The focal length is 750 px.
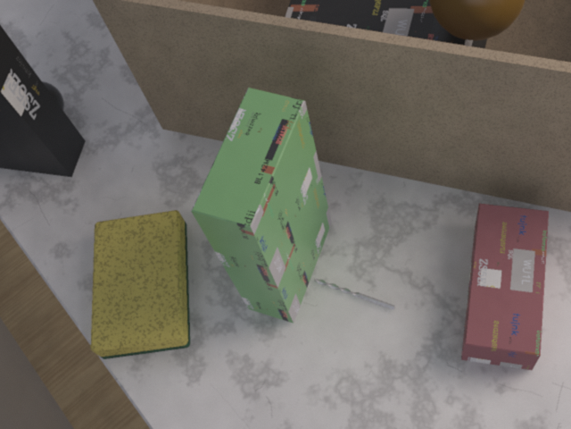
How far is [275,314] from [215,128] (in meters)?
0.17

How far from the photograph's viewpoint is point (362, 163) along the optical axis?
0.61m

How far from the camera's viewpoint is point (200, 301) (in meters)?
0.59

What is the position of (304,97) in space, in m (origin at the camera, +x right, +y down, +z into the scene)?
(0.014, -0.086, 0.550)

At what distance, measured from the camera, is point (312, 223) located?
0.55m

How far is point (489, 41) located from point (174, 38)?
287 mm

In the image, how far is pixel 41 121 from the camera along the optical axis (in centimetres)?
60.3

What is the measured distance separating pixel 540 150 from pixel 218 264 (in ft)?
0.86

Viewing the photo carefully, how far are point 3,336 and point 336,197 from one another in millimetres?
1015

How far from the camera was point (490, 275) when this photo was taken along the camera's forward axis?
523mm

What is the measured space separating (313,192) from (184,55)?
5.50 inches

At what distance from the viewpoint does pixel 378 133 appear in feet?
1.84

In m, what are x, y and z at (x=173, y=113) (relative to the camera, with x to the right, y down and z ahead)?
(-0.095, -0.086, 0.635)

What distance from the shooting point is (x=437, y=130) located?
53.4cm

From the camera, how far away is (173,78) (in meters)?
0.58

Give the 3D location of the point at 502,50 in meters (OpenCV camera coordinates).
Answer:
(0.190, -0.143, 0.649)

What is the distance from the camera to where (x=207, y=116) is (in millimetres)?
622

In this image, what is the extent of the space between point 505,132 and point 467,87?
0.05 m
